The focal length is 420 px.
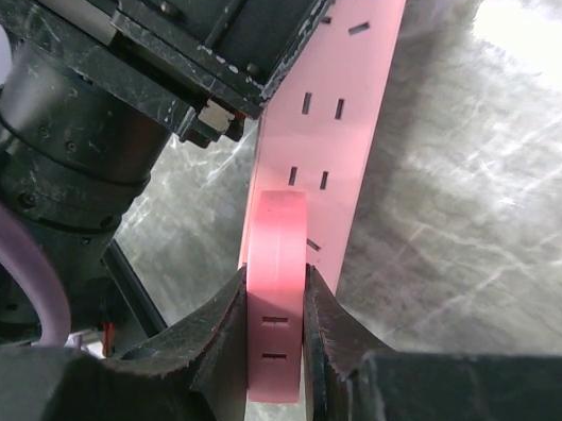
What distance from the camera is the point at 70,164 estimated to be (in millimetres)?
144

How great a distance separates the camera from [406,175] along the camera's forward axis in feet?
0.577

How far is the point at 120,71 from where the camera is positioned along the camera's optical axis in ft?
0.408

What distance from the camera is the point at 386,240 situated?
183 mm

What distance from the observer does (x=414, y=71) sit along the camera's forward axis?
0.172 meters

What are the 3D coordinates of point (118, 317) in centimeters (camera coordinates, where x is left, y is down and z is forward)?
(13.6, 8.9, 34.9)

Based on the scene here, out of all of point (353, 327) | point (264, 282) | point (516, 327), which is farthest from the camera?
point (516, 327)

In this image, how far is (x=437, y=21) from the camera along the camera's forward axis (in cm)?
16.5

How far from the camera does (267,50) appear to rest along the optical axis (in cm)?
13.1

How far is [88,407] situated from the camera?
0.139 ft

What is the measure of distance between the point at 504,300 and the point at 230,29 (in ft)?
0.436

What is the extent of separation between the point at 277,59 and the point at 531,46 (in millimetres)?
88

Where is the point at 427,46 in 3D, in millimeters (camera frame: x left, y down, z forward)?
(-59, -66, 168)

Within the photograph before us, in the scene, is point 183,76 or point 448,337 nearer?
point 183,76

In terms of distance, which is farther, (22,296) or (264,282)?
(22,296)

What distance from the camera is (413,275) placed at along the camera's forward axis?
0.175 m

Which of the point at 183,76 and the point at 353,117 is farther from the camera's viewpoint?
the point at 353,117

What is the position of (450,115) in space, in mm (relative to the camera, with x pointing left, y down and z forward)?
(-66, -37, 162)

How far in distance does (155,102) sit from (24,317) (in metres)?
0.104

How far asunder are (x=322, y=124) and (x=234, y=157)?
104 mm

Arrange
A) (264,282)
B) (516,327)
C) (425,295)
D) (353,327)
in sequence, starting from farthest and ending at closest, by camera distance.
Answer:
1. (425,295)
2. (516,327)
3. (264,282)
4. (353,327)

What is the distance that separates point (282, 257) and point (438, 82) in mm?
99

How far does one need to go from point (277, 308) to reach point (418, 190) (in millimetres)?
85
